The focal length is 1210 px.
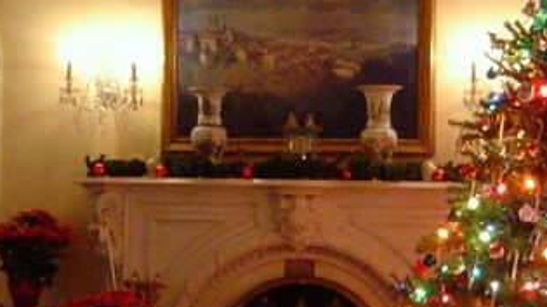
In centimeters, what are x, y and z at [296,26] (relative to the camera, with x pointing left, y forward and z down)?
(-12, 663, -69)

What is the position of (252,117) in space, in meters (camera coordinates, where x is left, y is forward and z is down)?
(0.11, 6.65, -0.20)

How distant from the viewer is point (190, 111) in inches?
262

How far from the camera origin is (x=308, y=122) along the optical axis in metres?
6.53

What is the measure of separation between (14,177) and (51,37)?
0.81 metres

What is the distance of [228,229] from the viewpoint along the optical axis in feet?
21.1

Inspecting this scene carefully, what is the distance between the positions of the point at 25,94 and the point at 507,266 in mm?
3066

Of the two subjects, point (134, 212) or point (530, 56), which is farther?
point (134, 212)

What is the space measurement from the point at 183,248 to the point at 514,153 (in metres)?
2.16

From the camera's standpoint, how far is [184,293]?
21.0ft

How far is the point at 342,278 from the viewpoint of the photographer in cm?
642

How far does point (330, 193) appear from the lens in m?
6.37

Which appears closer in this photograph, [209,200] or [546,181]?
[546,181]

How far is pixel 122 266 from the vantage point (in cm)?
640

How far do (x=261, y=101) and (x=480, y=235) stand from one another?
6.79 ft

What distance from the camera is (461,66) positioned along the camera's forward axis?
6548mm

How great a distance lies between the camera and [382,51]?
21.6 ft

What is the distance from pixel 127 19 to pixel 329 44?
112 cm

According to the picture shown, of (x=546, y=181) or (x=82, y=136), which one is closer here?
(x=546, y=181)

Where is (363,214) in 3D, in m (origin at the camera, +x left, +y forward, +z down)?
(-0.48, 6.38, 0.32)

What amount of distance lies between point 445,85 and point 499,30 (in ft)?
1.35
